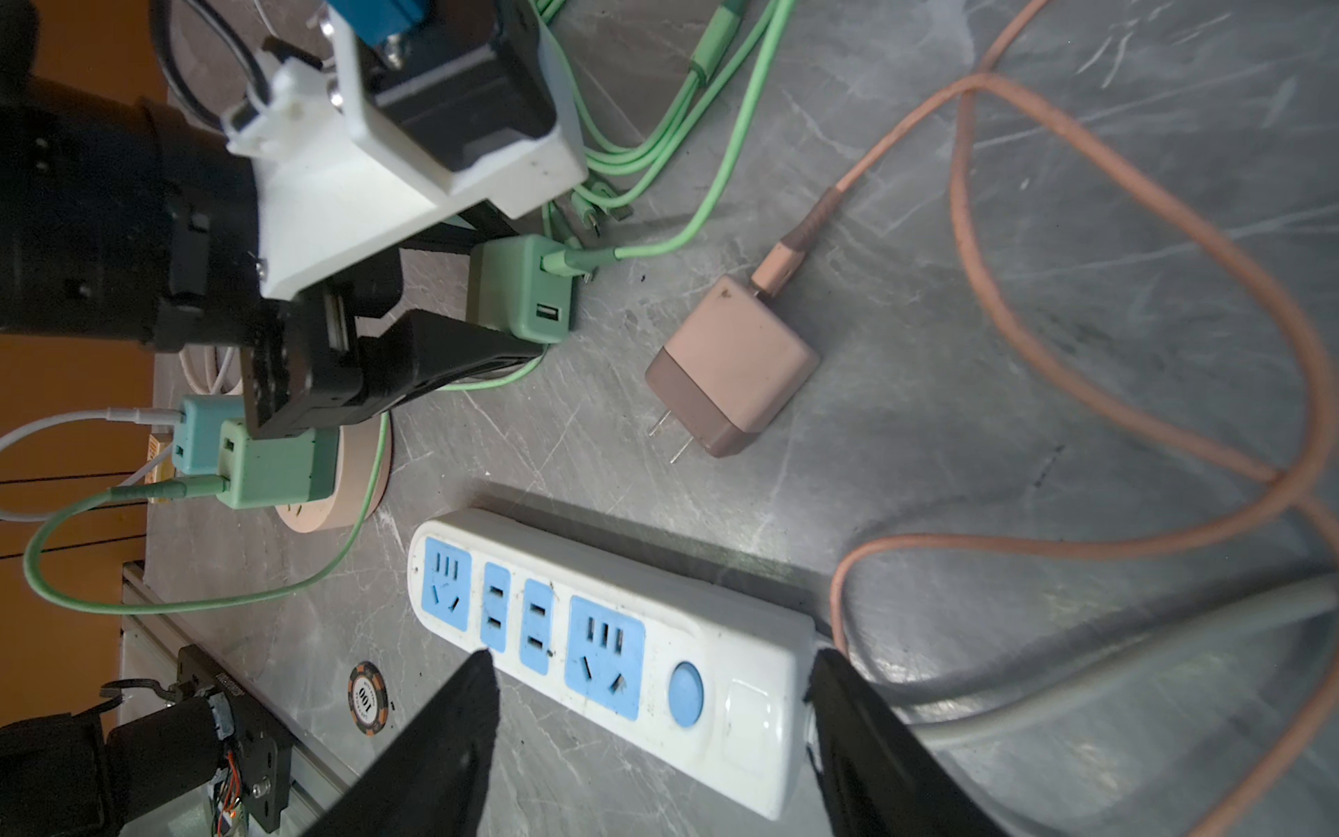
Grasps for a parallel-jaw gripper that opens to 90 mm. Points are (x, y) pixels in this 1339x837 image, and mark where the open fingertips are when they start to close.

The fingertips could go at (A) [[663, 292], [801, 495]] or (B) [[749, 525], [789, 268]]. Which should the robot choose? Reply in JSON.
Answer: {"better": "A", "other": "blocked"}

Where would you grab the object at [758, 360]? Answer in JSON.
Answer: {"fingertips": [[661, 313], [815, 461]]}

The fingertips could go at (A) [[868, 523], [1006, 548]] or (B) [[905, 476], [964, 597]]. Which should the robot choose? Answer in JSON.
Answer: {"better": "B", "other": "too_narrow"}

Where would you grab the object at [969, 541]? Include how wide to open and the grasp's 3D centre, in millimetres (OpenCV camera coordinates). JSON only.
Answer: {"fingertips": [[882, 488], [936, 586]], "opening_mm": 30, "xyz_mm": [79, 38, 145]}

